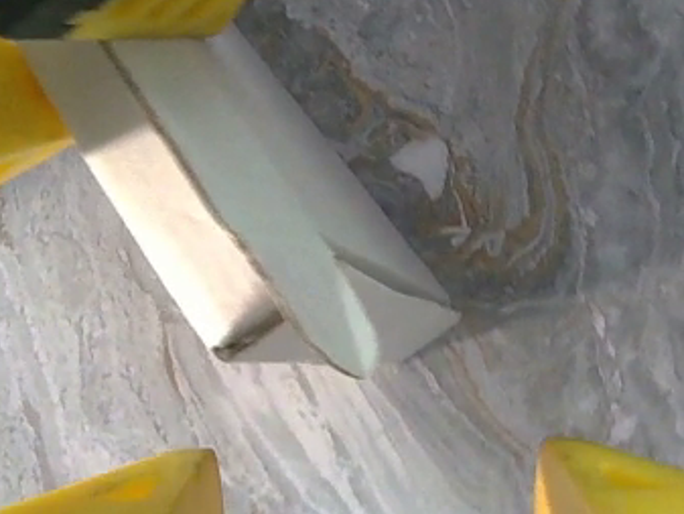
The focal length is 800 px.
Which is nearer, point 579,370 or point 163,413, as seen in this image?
point 579,370

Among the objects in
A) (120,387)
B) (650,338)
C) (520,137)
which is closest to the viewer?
(650,338)

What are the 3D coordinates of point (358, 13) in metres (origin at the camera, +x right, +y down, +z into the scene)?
(0.006, -0.090, 0.286)

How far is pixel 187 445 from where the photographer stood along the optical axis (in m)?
0.28

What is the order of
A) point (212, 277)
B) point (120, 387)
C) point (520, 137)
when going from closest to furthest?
point (212, 277) < point (520, 137) < point (120, 387)

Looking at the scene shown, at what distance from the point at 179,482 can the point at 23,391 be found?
23.8 centimetres

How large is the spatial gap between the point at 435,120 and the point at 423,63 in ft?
0.07

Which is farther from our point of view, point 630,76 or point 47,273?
point 47,273

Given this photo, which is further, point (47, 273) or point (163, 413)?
point (47, 273)

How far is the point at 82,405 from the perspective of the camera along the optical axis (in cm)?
29.1

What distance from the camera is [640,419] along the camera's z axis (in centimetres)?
23.9

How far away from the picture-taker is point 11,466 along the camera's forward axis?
29.5 centimetres

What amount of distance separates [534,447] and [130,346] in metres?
0.14

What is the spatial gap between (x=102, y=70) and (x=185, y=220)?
0.03m

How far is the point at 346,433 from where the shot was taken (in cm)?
26.3

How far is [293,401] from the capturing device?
26.9 cm

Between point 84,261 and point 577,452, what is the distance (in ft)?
0.81

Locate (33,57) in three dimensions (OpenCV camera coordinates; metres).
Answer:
(-0.063, -0.040, 0.159)

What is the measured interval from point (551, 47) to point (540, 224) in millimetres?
62

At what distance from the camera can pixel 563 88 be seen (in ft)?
0.85

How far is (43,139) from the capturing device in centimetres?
16.3

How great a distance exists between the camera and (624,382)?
0.24 metres

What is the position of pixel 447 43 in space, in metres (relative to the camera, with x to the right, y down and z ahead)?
(0.037, -0.076, 0.274)
